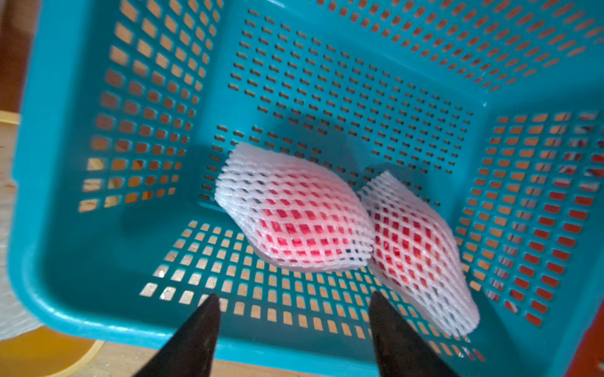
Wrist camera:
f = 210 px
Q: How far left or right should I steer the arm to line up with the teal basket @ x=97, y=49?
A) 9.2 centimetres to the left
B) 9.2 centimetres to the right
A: A
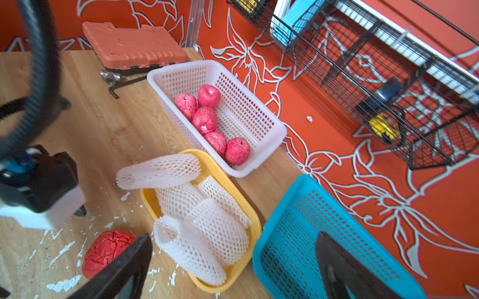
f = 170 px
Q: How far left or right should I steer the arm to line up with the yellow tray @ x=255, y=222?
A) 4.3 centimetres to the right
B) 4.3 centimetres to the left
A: A
